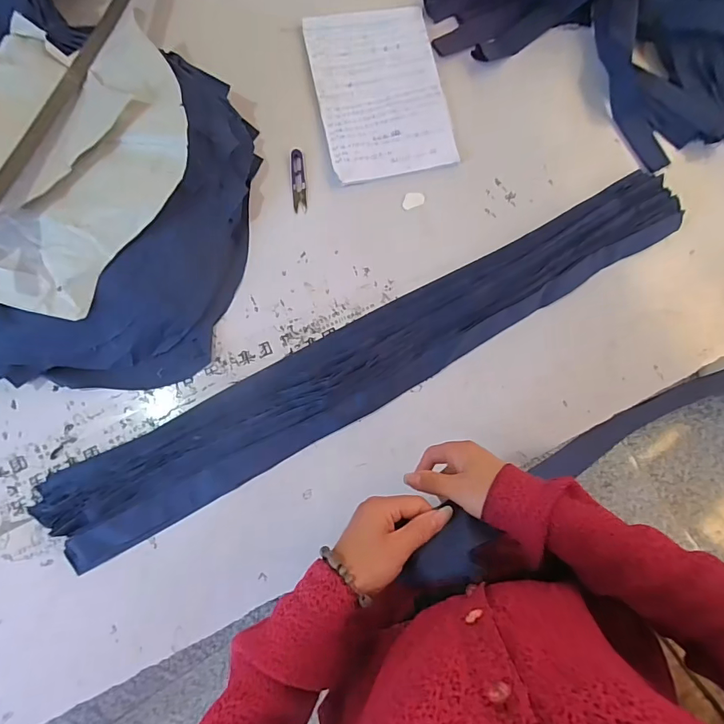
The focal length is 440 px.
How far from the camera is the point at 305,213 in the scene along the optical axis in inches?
28.09

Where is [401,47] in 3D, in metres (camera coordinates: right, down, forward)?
(0.069, -0.545, 0.757)

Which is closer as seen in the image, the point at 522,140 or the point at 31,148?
the point at 31,148

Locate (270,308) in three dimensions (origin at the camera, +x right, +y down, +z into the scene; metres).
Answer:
(-0.145, -0.084, 0.691)

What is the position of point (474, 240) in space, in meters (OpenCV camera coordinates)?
(0.182, -0.197, 0.709)

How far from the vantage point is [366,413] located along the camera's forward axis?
64.3 centimetres

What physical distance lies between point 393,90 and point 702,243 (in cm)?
57.2

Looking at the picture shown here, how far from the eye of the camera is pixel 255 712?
30.9 cm

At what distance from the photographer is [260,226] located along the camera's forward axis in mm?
706

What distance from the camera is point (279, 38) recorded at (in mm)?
769

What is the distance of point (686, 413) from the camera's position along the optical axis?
1.413m

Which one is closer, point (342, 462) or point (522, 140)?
point (342, 462)

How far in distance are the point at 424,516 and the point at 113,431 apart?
50.9cm

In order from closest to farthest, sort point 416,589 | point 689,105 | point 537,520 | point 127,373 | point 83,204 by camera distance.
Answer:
point 537,520, point 416,589, point 83,204, point 127,373, point 689,105

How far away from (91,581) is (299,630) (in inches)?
18.31

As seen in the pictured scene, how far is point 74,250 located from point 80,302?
2.74 inches

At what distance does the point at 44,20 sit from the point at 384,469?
2.730 feet

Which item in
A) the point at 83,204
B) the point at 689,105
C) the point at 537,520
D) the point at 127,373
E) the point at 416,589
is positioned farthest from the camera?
the point at 689,105

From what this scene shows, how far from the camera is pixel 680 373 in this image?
67.8 cm

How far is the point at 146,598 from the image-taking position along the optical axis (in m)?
0.633

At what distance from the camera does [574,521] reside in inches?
13.95

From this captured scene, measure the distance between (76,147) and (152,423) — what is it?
397mm

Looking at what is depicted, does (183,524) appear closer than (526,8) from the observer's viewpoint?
Yes
